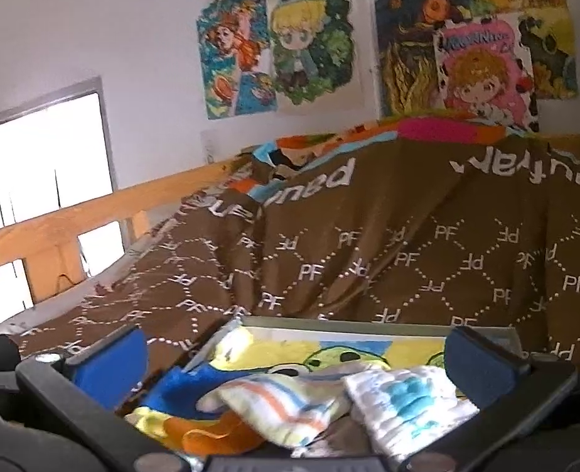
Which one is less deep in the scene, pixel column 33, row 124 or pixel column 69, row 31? pixel column 69, row 31
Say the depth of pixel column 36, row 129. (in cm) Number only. 186
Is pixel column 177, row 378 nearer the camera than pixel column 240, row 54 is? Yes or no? yes
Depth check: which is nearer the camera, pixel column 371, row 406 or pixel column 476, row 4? pixel column 371, row 406
